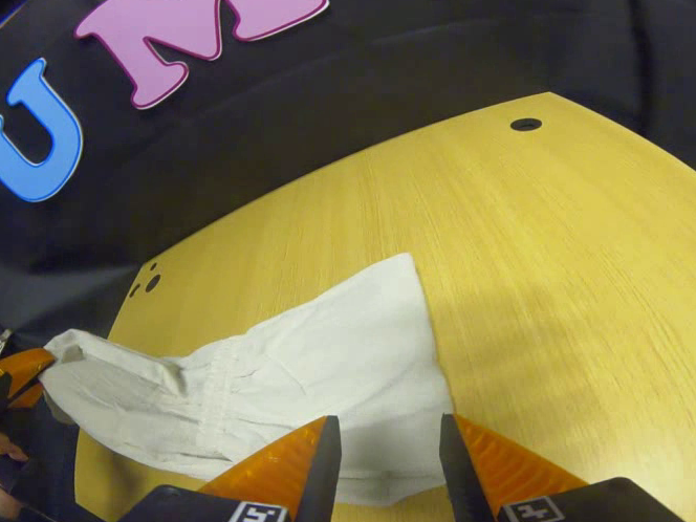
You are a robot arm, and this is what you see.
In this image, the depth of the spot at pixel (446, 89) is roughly 54.3 cm.
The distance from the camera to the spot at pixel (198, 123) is 50.4 cm.
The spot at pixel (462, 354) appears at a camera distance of 25.7 cm.
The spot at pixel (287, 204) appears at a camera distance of 61.6 cm.
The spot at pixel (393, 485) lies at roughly 19.4 cm from the camera.
